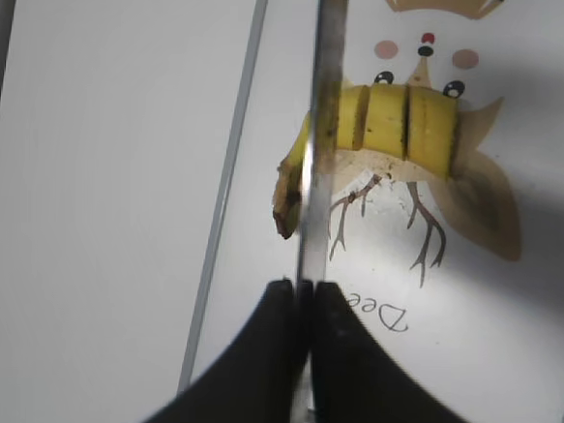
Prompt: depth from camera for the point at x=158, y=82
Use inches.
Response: 13.1 inches

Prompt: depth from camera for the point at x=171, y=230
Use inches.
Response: 13.2 inches

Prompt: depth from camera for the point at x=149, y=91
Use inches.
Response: 13.2 inches

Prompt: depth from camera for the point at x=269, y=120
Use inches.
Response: 11.7 inches

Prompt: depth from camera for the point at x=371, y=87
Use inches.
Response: 9.9 inches

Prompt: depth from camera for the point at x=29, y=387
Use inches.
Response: 15.5 inches

